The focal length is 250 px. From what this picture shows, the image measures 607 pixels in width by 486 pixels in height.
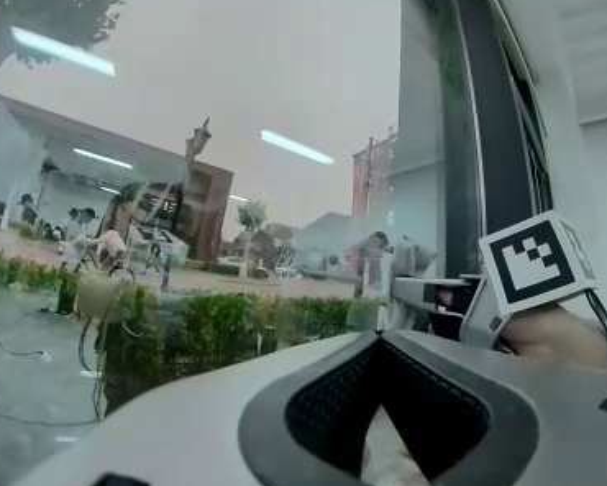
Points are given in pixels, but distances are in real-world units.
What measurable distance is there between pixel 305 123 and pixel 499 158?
0.493 m

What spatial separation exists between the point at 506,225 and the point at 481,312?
451 millimetres

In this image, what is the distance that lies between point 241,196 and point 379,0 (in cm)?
77.3

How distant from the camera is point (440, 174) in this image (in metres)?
0.600

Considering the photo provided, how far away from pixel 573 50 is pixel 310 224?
218.4 cm

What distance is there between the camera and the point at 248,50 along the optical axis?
384mm

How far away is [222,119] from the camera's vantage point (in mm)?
369

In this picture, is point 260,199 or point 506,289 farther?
point 260,199

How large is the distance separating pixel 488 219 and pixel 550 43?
57.12 inches

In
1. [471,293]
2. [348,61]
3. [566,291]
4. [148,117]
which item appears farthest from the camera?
[348,61]

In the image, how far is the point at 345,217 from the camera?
0.476m

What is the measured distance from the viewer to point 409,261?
10.18 inches

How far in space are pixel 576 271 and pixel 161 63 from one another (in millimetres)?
541

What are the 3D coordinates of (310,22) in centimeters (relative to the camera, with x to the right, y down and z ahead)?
(-1.3, -49.2, 44.3)

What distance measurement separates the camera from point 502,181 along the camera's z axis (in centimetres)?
46.5

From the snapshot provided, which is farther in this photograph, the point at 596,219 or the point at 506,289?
the point at 596,219

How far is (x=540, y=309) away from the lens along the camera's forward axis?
0.131 metres

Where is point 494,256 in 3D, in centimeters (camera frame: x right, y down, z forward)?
(14.3, 1.4, 15.2)

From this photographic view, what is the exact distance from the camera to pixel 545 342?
126 mm

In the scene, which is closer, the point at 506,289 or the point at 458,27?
the point at 506,289

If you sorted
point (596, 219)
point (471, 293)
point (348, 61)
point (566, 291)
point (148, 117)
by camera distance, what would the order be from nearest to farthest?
point (566, 291) < point (471, 293) < point (148, 117) < point (348, 61) < point (596, 219)

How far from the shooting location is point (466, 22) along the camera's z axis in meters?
0.561

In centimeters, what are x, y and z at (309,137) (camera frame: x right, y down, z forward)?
(0.5, -19.9, 44.7)
